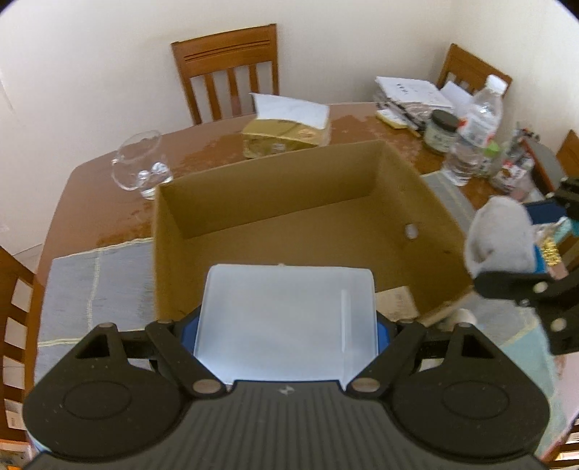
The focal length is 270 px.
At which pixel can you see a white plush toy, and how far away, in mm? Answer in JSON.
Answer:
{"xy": [499, 239], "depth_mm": 118}

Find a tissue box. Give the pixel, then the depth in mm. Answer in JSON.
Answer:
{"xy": [286, 134], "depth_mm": 405}

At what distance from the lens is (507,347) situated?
0.827 feet

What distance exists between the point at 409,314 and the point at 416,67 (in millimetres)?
1311

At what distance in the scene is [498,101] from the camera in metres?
0.275

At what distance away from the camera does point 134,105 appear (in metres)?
0.858

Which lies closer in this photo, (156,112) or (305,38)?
(305,38)

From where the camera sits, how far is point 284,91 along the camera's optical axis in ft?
3.346

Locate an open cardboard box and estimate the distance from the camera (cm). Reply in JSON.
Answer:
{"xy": [290, 203], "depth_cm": 36.3}

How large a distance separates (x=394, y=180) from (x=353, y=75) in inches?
38.60

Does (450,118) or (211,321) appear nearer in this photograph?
(211,321)

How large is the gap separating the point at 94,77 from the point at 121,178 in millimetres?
769

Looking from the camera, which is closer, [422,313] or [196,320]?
[196,320]

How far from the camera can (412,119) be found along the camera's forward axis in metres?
0.534

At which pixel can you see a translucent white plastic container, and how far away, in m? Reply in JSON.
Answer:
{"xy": [286, 322], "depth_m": 0.115}

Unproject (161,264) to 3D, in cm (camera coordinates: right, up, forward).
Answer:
(-11.4, -1.9, 22.8)

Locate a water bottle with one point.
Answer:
[474,134]

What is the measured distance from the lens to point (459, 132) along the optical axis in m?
0.356

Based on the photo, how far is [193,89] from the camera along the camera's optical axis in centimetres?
83.0

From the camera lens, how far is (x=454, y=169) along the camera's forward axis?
1.329 ft

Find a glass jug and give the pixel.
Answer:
[139, 166]

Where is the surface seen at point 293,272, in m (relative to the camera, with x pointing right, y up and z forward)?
(0.003, -0.014, 0.130)

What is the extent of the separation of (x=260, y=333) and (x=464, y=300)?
0.185 meters
